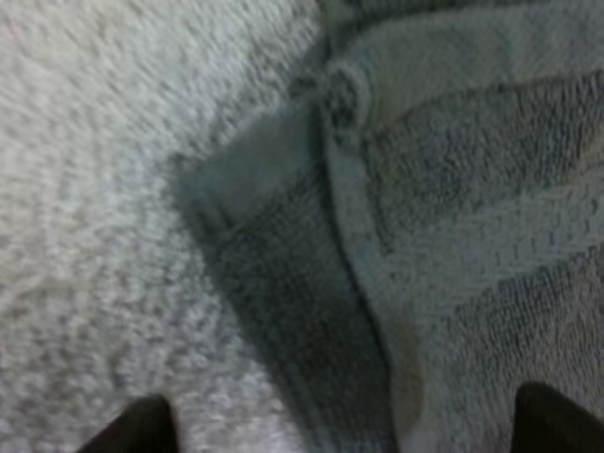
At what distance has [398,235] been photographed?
0.120 metres

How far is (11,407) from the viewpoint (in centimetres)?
9.7

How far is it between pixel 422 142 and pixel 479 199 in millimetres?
20

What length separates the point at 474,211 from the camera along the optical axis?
0.418 ft

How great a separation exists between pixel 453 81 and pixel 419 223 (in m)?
0.030

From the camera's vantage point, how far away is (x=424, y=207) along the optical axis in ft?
0.400

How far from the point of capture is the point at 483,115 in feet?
0.410

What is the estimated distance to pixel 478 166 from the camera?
0.126 meters

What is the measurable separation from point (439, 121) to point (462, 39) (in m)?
0.018

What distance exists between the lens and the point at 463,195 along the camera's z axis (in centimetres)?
12.6

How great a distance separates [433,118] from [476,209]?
0.023 metres

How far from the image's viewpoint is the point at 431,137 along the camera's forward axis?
121 mm

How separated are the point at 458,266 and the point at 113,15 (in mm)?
85

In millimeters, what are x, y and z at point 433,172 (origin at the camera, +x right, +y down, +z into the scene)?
(25, -14, 122)

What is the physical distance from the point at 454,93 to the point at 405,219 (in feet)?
0.093

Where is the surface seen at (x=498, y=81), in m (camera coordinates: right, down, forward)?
(0.040, -0.033, 0.125)

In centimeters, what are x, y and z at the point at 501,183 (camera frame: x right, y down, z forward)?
(4.2, -1.2, 12.9)

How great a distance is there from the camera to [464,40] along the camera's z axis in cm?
12.0
